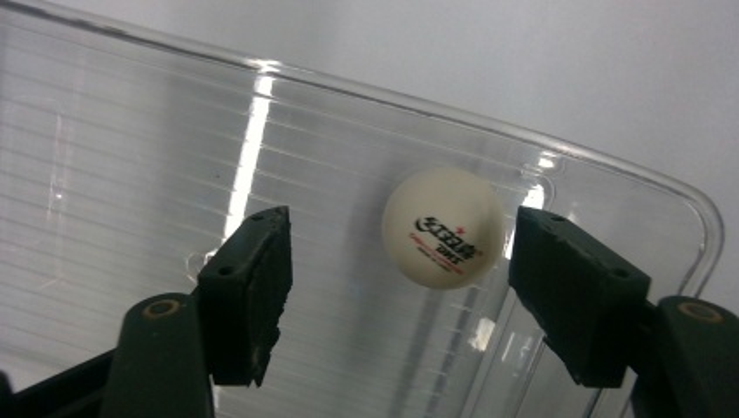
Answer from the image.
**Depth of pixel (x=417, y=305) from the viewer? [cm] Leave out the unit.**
15.9

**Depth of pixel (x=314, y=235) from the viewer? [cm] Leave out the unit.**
15.6

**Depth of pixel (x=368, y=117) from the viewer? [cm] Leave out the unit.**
14.5

